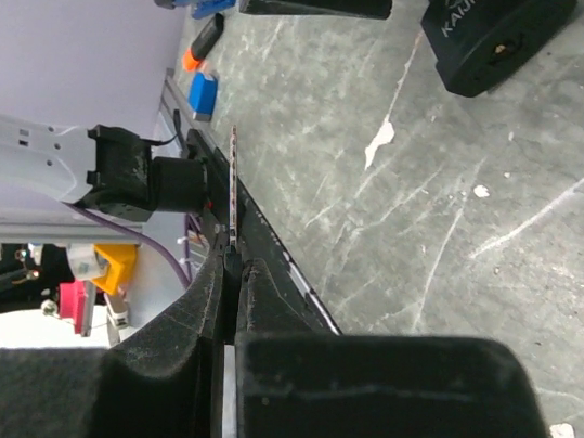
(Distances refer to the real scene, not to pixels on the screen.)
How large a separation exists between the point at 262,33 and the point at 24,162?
252mm

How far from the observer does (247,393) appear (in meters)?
0.031

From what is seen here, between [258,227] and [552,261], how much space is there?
0.910 ft

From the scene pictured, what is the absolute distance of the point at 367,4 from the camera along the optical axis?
25.0 cm

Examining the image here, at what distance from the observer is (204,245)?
551mm

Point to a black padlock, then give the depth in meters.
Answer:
(495, 21), 0.195 meters

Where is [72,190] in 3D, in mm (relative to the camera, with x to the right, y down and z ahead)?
(-211, -27, 435)

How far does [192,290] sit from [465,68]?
16.5 centimetres

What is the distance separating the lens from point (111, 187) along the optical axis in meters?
0.450

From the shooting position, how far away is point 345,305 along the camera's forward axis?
32.3cm

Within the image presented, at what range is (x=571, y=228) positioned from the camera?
0.643ft

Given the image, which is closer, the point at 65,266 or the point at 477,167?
the point at 477,167

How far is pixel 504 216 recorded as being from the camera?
0.729 feet

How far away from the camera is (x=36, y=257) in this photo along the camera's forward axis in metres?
1.325

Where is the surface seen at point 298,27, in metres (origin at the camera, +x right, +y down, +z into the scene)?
(0.005, -0.161, 0.392)

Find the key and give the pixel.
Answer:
(232,167)

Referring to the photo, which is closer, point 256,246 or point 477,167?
point 477,167

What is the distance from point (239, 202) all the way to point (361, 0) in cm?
26.8

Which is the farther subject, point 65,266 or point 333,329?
point 65,266
